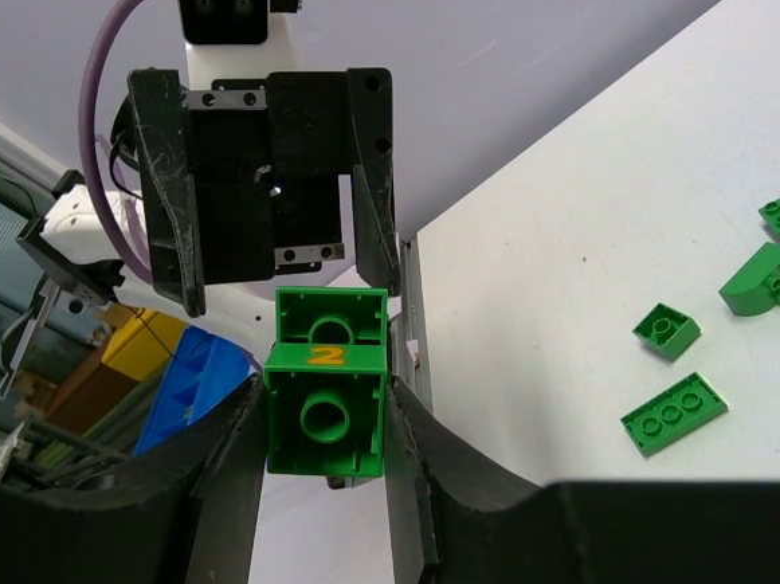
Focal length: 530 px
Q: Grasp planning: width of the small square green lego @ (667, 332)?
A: 3.8cm
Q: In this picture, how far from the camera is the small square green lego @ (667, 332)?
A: 40.5cm
